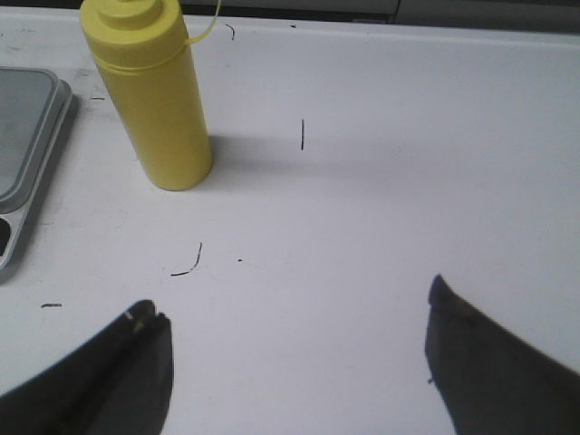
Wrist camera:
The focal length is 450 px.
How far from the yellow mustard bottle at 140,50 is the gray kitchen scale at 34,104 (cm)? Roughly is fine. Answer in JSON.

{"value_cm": 19}

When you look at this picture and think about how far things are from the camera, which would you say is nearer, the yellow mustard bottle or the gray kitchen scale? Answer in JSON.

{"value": "yellow mustard bottle"}

